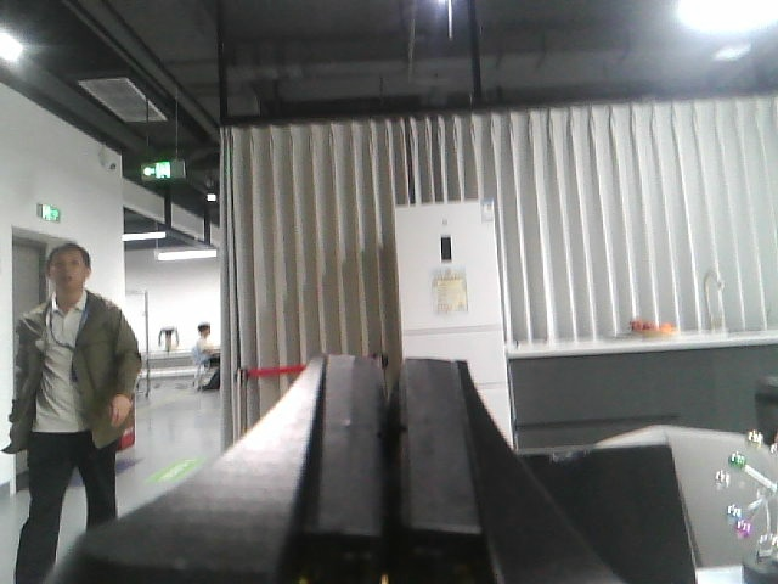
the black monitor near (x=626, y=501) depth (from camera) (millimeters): 856
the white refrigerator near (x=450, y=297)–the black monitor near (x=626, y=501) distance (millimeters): 2677
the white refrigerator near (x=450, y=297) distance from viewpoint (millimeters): 3529
